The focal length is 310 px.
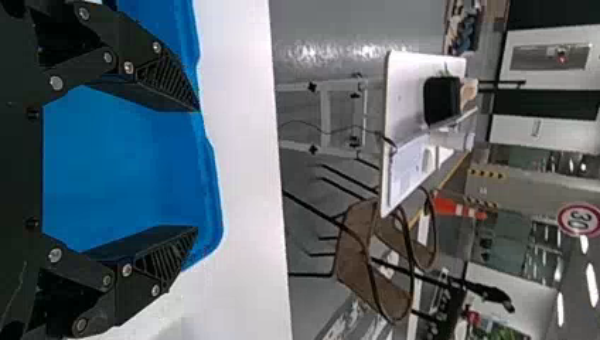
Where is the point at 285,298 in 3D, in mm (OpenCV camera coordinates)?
(-31, 262, 619)

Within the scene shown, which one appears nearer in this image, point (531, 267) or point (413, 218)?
point (413, 218)

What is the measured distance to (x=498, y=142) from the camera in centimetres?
877.5

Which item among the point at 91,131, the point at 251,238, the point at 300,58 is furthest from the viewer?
the point at 300,58

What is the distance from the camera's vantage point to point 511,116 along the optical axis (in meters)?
8.417

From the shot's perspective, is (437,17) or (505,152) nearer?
(437,17)

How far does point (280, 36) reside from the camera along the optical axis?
1592 millimetres

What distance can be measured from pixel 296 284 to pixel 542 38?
875.7cm

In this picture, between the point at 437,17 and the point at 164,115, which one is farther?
the point at 437,17

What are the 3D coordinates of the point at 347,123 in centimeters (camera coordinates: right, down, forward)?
(34.5, -32.9, 225.3)

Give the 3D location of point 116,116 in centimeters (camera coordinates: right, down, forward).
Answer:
(-18.4, -5.2, 30.4)

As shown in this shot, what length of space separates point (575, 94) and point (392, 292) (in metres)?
8.800

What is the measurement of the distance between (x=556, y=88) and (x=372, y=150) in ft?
25.425

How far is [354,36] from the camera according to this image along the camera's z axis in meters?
2.192

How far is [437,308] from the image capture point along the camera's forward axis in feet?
21.021

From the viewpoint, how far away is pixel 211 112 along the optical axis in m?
0.400

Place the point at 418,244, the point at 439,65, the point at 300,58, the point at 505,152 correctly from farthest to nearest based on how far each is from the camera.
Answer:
1. the point at 505,152
2. the point at 418,244
3. the point at 300,58
4. the point at 439,65

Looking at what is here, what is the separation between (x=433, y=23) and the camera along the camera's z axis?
3576 mm

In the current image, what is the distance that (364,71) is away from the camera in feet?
7.875

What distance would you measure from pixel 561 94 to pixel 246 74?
986.2 centimetres

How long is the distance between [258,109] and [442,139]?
1245 millimetres

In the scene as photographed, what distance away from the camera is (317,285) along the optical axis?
2.352 meters

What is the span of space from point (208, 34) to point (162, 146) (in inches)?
6.01
